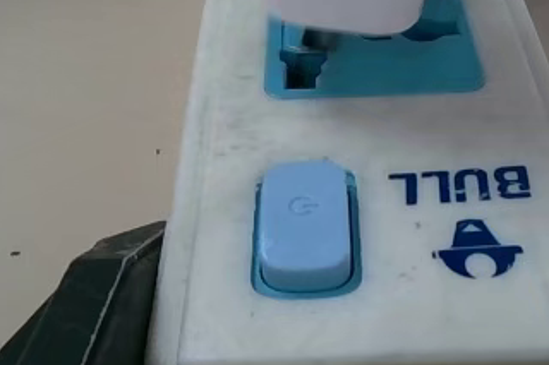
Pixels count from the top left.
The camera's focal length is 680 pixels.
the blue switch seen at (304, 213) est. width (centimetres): 1.1
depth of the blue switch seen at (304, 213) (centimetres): 7.9
